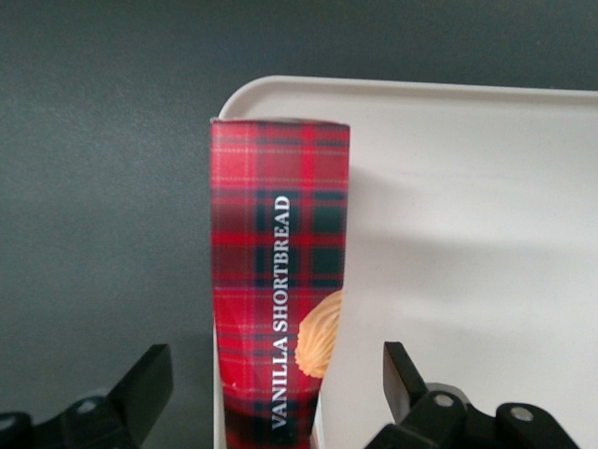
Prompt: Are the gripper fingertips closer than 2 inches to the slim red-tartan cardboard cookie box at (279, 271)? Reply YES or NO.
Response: NO

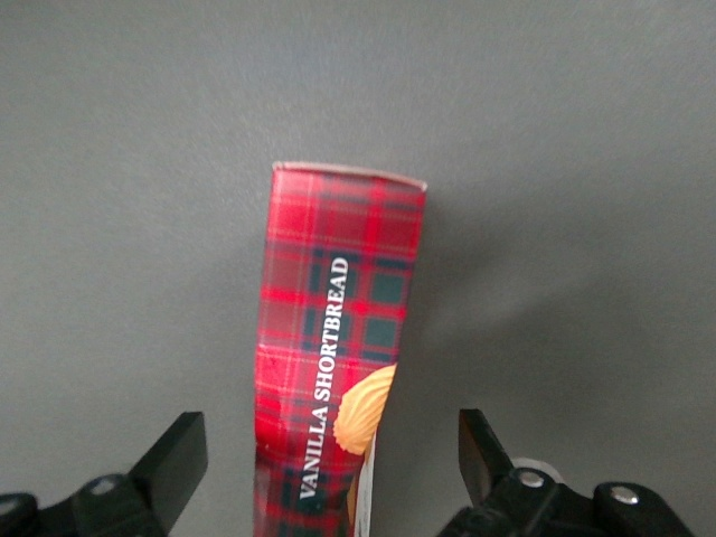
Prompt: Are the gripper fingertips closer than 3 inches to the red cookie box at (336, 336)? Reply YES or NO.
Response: YES

